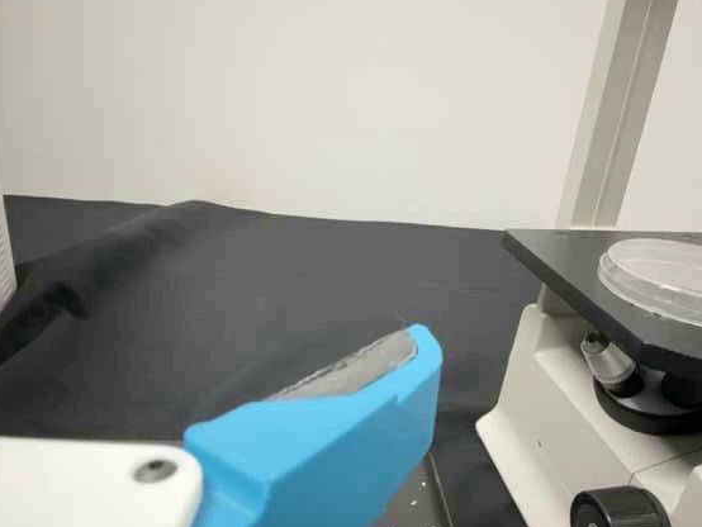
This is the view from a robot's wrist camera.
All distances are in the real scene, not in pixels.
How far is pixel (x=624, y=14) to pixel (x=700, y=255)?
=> ~0.175 m.
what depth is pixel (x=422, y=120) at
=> ~0.964 m.
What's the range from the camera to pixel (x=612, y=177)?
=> ~0.431 m.
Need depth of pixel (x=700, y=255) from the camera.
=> ~0.328 m.
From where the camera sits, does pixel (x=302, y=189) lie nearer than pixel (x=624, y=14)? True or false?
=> False.
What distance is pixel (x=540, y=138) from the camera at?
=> ~0.960 m.
